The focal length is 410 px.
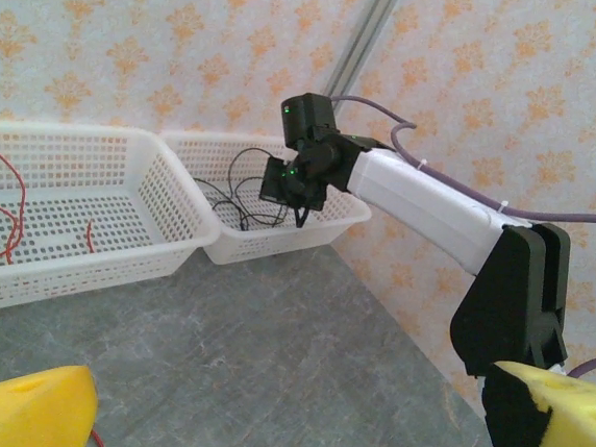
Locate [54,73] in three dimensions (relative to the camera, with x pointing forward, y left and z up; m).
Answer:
(0.528, 0.321, 0.198)

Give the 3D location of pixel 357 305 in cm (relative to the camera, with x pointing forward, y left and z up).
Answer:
(72.5, -10.5, -14.6)

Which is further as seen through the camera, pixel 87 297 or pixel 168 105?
pixel 168 105

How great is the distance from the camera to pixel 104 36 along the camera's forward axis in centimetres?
53.5

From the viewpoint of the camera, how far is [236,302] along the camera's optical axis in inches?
23.92

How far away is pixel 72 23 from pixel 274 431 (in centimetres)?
56.0

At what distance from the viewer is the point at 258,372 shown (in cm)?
53.2

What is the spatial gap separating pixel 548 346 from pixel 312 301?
377 millimetres

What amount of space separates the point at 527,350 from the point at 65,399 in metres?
0.344

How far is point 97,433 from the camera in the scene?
394mm

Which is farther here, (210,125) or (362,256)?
(362,256)

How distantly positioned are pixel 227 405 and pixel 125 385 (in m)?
0.120

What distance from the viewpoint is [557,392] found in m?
0.075

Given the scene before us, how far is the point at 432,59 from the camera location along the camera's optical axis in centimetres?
71.6

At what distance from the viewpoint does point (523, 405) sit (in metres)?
0.080

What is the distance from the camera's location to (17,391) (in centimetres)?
7.6

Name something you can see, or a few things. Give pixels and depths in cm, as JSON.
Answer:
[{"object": "metal frame post", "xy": [365, 34], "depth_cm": 77.3}]

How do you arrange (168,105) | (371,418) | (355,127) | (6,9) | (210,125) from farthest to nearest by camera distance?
(355,127)
(210,125)
(168,105)
(371,418)
(6,9)
